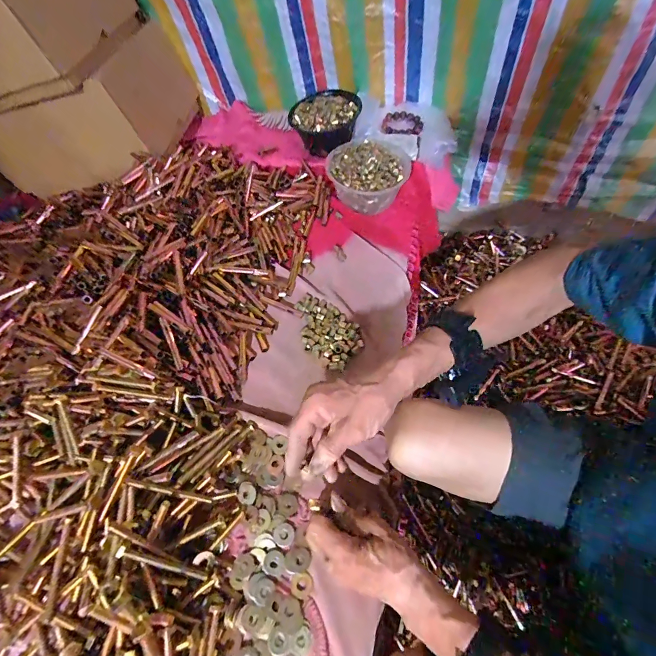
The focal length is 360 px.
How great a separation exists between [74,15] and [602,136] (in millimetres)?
1191

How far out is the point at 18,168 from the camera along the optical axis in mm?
892

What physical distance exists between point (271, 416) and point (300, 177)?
0.512 m

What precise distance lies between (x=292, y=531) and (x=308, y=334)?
28.4 centimetres

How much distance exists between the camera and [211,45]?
827 millimetres

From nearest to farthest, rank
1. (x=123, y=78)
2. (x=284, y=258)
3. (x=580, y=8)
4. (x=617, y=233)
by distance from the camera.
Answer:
1. (x=284, y=258)
2. (x=580, y=8)
3. (x=123, y=78)
4. (x=617, y=233)

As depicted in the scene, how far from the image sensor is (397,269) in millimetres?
656

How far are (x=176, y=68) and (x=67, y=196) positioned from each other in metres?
0.405

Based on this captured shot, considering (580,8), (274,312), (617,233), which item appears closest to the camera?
(274,312)

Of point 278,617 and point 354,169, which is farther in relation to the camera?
point 354,169

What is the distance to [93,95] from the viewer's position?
0.880 metres

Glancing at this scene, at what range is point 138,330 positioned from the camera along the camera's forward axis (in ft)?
1.731

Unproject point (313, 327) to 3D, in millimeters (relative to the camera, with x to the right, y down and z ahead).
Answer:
(-24, -1, 597)

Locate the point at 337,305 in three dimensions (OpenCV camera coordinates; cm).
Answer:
(1.6, -3.8, 61.0)

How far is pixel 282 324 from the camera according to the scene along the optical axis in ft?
1.999

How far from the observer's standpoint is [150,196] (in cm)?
69.5

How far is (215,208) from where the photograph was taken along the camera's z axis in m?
0.663

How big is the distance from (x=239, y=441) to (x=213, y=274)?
0.309 meters

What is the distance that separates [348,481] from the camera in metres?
0.451

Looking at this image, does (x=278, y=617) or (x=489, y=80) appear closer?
(x=278, y=617)

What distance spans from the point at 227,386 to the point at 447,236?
961 mm

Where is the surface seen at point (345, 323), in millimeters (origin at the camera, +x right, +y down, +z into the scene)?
(29, -7, 590)

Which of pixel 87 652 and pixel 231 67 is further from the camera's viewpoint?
pixel 231 67
